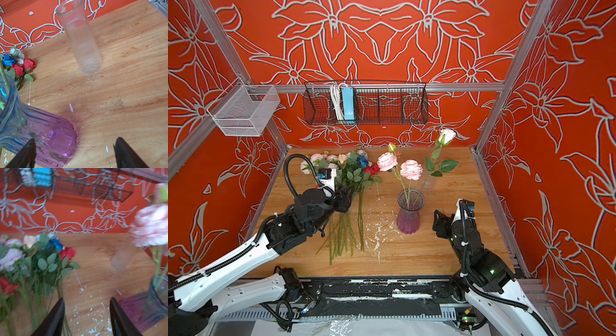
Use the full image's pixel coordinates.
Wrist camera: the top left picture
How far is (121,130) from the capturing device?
27.8 cm

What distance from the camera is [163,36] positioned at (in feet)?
1.235

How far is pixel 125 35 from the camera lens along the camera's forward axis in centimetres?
43.2

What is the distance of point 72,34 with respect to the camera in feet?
0.943

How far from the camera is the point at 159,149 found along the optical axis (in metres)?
0.242

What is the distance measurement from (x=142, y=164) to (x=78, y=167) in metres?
0.242

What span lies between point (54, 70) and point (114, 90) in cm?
25.0

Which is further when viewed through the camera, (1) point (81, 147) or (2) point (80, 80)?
(2) point (80, 80)

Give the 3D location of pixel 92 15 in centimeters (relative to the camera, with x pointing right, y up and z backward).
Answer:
(4.1, 32.7, -57.1)

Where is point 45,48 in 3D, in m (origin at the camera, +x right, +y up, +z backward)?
(-0.199, 0.173, -0.571)

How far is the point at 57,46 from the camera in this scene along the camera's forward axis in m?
0.543

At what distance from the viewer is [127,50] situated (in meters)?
0.393

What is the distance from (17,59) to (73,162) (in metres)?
0.485

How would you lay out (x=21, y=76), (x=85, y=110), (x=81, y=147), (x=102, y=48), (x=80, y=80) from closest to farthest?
(x=81, y=147)
(x=85, y=110)
(x=80, y=80)
(x=102, y=48)
(x=21, y=76)

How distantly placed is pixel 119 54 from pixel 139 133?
23.4 cm

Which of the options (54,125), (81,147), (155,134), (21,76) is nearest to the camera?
(54,125)

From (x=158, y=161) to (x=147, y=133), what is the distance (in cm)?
4.6

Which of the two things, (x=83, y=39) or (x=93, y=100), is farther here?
(x=93, y=100)

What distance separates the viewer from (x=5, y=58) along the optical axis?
0.457 m

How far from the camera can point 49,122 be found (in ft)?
0.687

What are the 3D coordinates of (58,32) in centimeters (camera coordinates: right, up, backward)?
(-14.2, 26.9, -61.9)

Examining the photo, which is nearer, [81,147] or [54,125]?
[54,125]

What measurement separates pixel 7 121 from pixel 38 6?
1.849 ft
